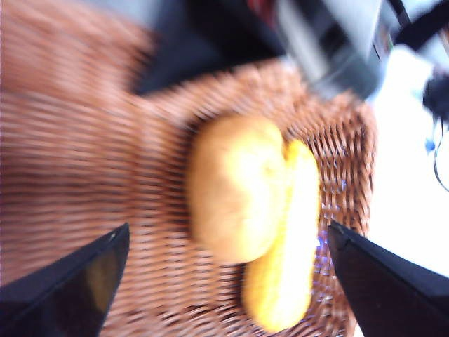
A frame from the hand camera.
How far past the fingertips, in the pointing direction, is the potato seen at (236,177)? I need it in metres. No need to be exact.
0.06 m.
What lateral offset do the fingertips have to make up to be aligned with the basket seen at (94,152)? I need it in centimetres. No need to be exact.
Looks like 8 cm left.
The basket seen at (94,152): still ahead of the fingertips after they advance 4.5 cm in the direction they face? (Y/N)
Y
